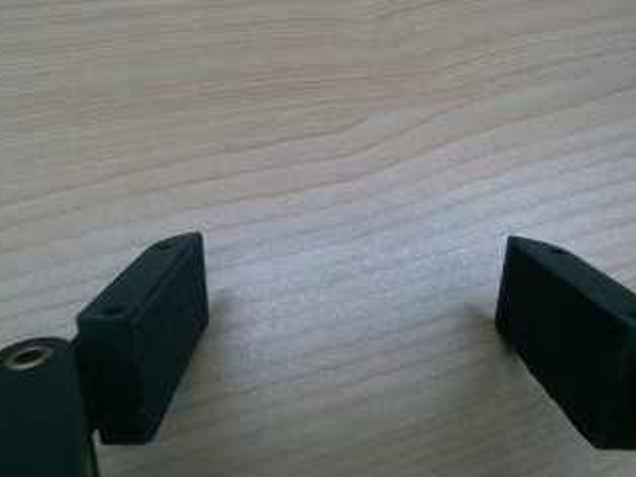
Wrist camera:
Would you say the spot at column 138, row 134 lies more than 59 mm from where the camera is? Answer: Yes.
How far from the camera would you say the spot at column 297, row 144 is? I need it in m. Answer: 0.13 m.
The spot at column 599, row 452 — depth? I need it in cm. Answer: 9 cm.
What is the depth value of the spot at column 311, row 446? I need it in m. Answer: 0.09 m.
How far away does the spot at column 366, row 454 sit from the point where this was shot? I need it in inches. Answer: 4 in.
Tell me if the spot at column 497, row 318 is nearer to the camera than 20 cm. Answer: Yes.
